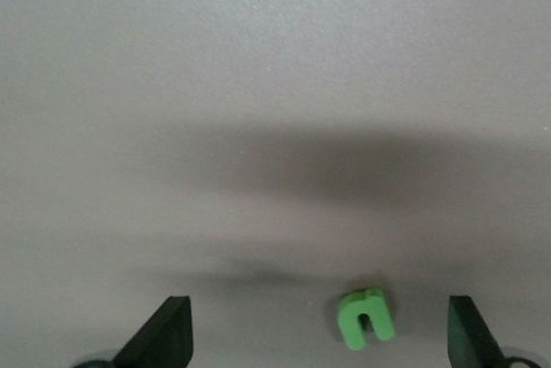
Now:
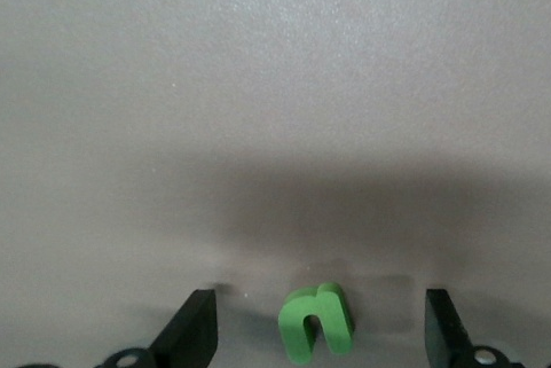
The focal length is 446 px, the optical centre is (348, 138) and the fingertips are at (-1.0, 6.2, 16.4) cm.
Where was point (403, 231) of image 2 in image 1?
[426, 245]
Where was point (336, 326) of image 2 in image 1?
[382, 322]
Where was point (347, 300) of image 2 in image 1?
[388, 301]
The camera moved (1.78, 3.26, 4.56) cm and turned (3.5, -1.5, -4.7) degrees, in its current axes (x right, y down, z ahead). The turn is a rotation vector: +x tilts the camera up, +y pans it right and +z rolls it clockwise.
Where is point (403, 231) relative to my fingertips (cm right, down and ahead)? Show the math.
Match in image 1: (426, 245)
Lens distortion: small
Without the rotation = (426, 245) rotated by (-3.5, 1.5, 4.7) degrees = (429, 282)
Shift in y = 282 - 231 = 51 px
Pixels from centre = 282 - 138 = 144 px
Depth = (focal length * move down - pixels from centre * move ahead) / shift = (446 * 3.26 - 144 * 4.56) / 51 = (1453.96 - 656.64) / 51 = 797.32 / 51 = 15.6 cm
Right of the camera = (x - centre x) * depth / focal length = (403 - 348) * 15.6 / 446 = 1.9 cm
Down from the camera = (y - centre y) * depth / focal length = (231 - 138) * 15.6 / 446 = 3.3 cm
From the fingertips = (right, down, depth) - fingertips = (1.9, 3.3, 15.6) - (-1.0, 6.2, 16.4) = (2.9, -2.9, -0.8) cm
If I closed now, would that point be between the fingertips? no
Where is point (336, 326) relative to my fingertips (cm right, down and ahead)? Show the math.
Match in image 1: (382, 322)
Lens distortion: small
Without the rotation = (382, 322) rotated by (-3.5, 1.5, 4.7) degrees = (378, 358)
Shift in x = 378 - 336 = 42 px
Pixels from centre = 378 - 348 = 30 px
Depth = (focal length * move right - pixels from centre * move ahead) / shift = (446 * 1.78 - 30 * 4.56) / 42 = (793.88 - 136.8) / 42 = 657.08 / 42 = 15.6 cm
Right of the camera = (x - centre x) * depth / focal length = (336 - 348) * 15.6 / 446 = -0.4 cm
Down from the camera = (y - centre y) * depth / focal length = (326 - 138) * 15.6 / 446 = 6.6 cm
From the fingertips = (right, down, depth) - fingertips = (-0.4, 6.6, 15.6) - (-1.0, 6.2, 16.4) = (0.6, 0.4, -0.8) cm
If I closed now, would that point be between the fingertips? yes
